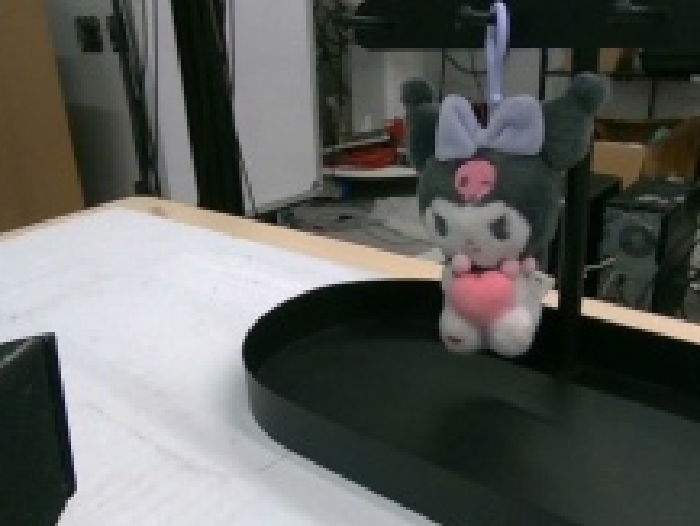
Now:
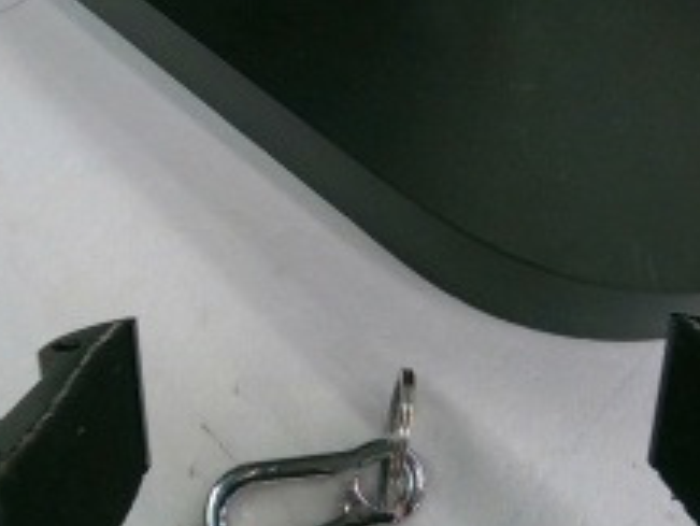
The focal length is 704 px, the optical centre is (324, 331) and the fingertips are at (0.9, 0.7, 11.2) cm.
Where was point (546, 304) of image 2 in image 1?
out of view
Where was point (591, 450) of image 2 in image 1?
out of view
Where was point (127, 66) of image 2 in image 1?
[352, 493]
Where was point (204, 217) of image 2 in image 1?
out of view
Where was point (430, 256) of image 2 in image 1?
out of view
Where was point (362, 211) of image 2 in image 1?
out of view
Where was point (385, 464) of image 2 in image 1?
out of view
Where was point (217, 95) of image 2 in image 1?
[427, 498]
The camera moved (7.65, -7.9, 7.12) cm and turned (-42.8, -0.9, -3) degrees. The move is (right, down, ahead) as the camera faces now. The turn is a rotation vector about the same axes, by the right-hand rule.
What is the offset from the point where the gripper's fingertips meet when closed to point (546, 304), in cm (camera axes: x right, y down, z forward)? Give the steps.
Same point in image 1: out of view, so can't triangulate
Estimated depth ≈ 15.6 cm
Right of the camera = (x − centre x) × depth ÷ focal length = (546 − 324) × 15.6 ÷ 704 = 4.9 cm
Down from the camera = (y − centre y) × depth ÷ focal length = (304 − 331) × 15.6 ÷ 704 = -0.6 cm
Offset = (right, down, depth) − fingertips = (4.9, -0.6, 15.6) − (0.9, 0.7, 11.2) = (4.0, -1.3, 4.4) cm
Between the fingers? no
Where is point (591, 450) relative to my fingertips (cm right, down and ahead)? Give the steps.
Same point in image 1: out of view, so can't triangulate
Estimated depth ≈ 15.9 cm
Right of the camera = (x − centre x) × depth ÷ focal length = (591 − 324) × 15.9 ÷ 704 = 6.0 cm
Down from the camera = (y − centre y) × depth ÷ focal length = (450 − 331) × 15.9 ÷ 704 = 2.7 cm
Offset = (right, down, depth) − fingertips = (6.0, 2.7, 15.9) − (0.9, 0.7, 11.2) = (5.1, 2.0, 4.7) cm
Between the fingers? no
